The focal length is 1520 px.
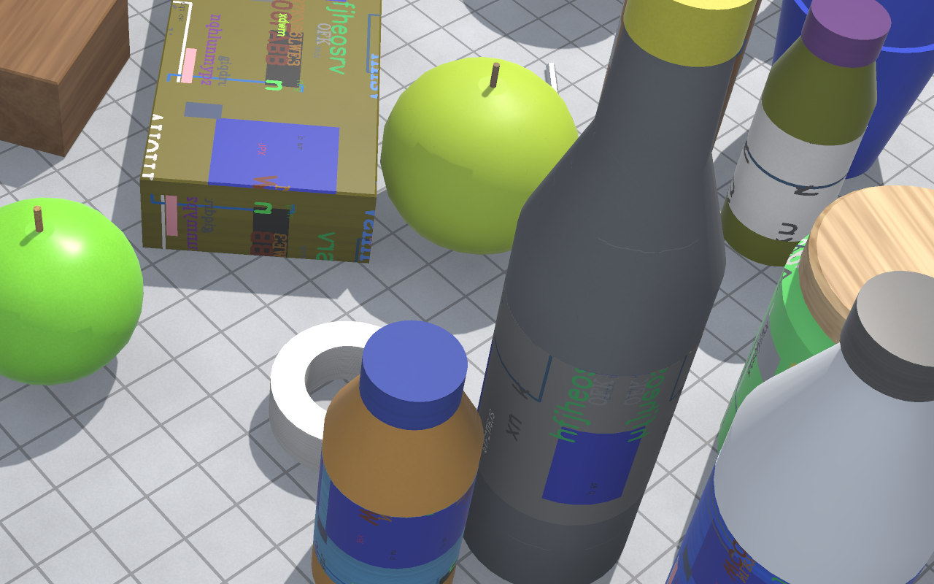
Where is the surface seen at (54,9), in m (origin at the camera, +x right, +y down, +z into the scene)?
(-0.168, -0.115, 0.621)

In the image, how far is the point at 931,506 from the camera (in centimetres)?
37.9

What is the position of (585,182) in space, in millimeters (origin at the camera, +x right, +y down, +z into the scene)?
(31, -29, 400)

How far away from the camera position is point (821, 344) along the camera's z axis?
47.4 centimetres

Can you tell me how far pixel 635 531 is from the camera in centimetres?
53.2

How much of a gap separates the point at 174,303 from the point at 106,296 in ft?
0.214

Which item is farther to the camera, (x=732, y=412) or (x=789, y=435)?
(x=732, y=412)

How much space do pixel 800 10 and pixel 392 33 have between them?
189 mm

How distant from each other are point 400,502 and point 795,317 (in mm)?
140

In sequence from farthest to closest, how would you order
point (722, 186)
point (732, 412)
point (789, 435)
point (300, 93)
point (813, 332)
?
point (722, 186) > point (300, 93) > point (732, 412) > point (813, 332) > point (789, 435)

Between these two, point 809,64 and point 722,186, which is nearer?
point 809,64

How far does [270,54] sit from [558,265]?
252mm

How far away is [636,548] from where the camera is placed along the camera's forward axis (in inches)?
20.77

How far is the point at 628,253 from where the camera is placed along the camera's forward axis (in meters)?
0.401

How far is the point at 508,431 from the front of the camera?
46.4 centimetres

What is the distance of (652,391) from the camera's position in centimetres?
43.8

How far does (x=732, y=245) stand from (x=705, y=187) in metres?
0.238

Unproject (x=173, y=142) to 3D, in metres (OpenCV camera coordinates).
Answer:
(-0.112, -0.057, 0.580)

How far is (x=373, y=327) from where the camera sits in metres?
0.555

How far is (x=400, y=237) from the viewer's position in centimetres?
61.4

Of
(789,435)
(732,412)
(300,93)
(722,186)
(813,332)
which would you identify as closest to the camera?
(789,435)

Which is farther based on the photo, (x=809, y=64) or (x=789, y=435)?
(x=809, y=64)

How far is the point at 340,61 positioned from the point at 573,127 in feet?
0.342
